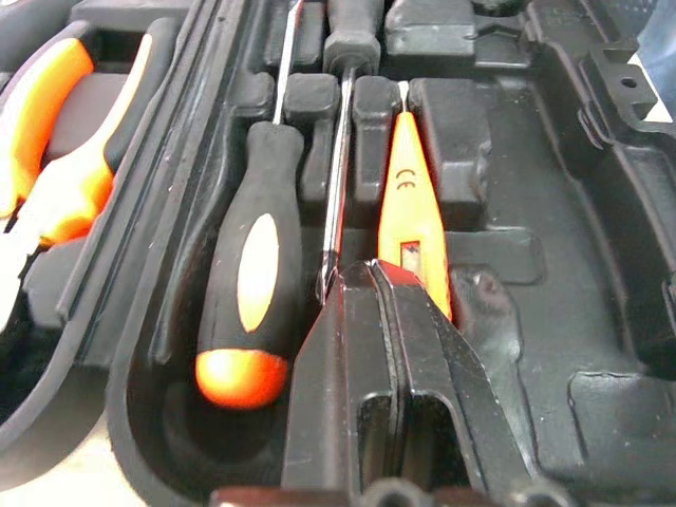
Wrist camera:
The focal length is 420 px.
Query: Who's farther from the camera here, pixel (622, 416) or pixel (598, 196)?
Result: Pixel (598, 196).
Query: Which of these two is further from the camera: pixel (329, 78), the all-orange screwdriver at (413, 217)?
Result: Pixel (329, 78).
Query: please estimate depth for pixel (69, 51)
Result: Approximately 151 mm.
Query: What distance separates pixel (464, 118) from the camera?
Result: Approximately 126 mm.
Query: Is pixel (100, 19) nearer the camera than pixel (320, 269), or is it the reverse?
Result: Pixel (320, 269).
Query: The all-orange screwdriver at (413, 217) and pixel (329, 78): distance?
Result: Approximately 60 mm.
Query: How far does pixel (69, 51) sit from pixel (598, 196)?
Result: Approximately 189 mm.
